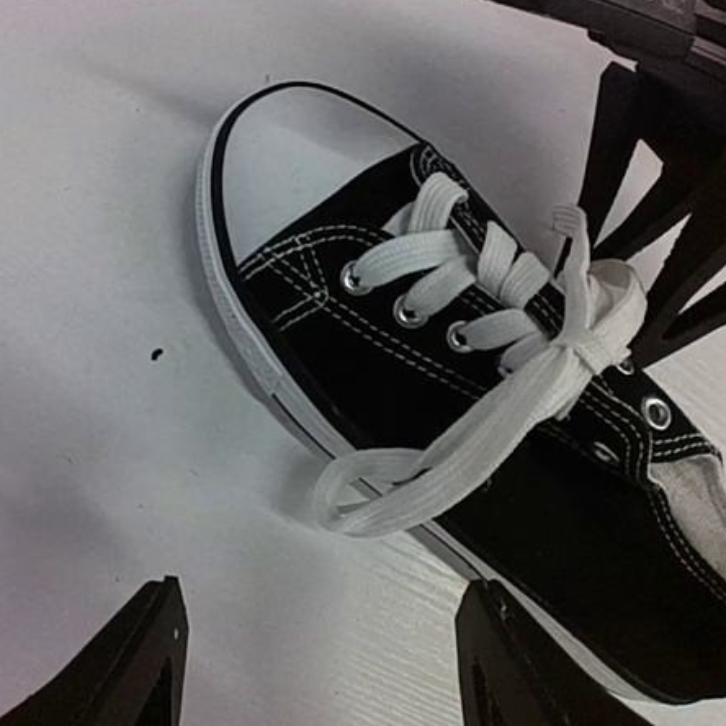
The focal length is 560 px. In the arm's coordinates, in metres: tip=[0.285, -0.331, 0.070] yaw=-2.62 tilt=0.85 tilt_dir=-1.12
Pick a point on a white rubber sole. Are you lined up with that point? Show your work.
White rubber sole: pixel (280, 386)
Spot straight below the gripper: (312, 582)
Error right in the picture ≈ -0.011 m
Error up in the picture ≈ 0.056 m
Picture right, in the arm's axes = (cos(yaw), sin(yaw)) = (cos(-2.62), sin(-2.62)) = (-0.867, -0.498)
Picture up, in the arm's axes = (-sin(yaw), cos(yaw)) = (0.498, -0.867)
Move = error right × picture right + error up × picture up = -0.011 × (-0.867, -0.498) + 0.056 × (0.498, -0.867) = (0.037, -0.043) m
Target = tip + move = (0.285, -0.331) + (0.037, -0.043) = (0.322, -0.374) m
Distance to move = √(0.037² + (-0.043)²) = 0.057 m
Lined up (within 0.02 m)? 0.057 ≥ 0.02, so no
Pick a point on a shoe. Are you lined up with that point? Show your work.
Shoe: pixel (551, 489)
Spot straight below the gripper: (312, 582)
Error right in the picture ≈ 0.062 m
Error up in the picture ≈ 0.024 m
Picture right, in the arm's axes = (cos(yaw), sin(yaw)) = (cos(-2.62), sin(-2.62)) = (-0.867, -0.498)
Picture up, in the arm's axes = (-sin(yaw), cos(yaw)) = (0.498, -0.867)
Move = error right × picture right + error up × picture up = 0.062 × (-0.867, -0.498) + 0.024 × (0.498, -0.867) = (-0.042, -0.052) m
Target = tip + move = (0.285, -0.331) + (-0.042, -0.052) = (0.243, -0.383) m
Distance to move = √((-0.042)² + (-0.052)²) = 0.067 m
Lined up (within 0.02 m)? 0.067 ≥ 0.02, so no
